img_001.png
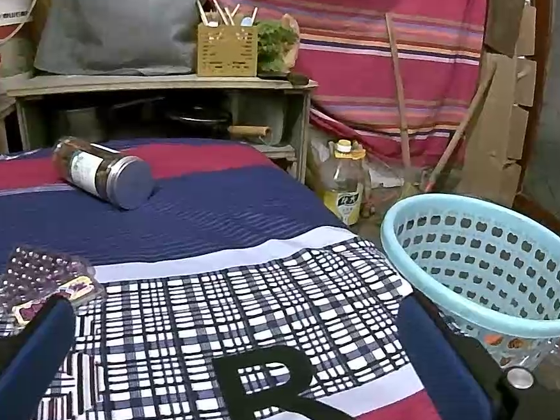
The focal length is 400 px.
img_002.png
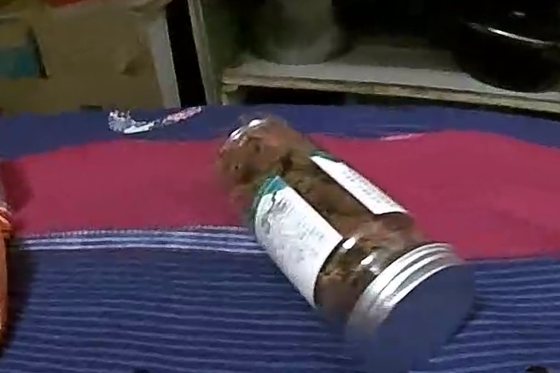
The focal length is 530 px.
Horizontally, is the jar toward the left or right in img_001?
Left.
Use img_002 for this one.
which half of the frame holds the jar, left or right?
Right.
